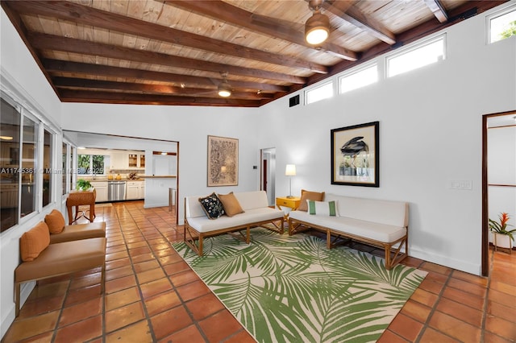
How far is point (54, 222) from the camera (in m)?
2.885
